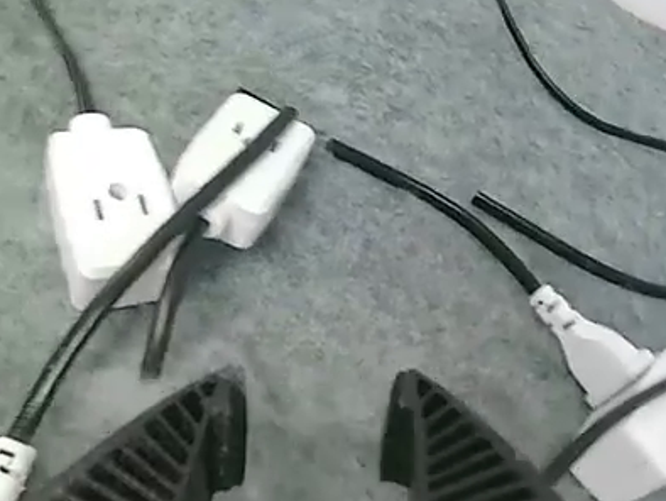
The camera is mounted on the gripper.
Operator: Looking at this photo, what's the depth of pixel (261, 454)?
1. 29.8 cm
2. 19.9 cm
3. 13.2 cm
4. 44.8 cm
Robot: 2. 19.9 cm
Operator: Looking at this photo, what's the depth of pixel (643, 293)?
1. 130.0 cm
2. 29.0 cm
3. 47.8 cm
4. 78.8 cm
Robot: 2. 29.0 cm
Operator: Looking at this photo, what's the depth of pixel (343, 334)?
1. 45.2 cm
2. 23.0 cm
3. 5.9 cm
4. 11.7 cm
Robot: 2. 23.0 cm
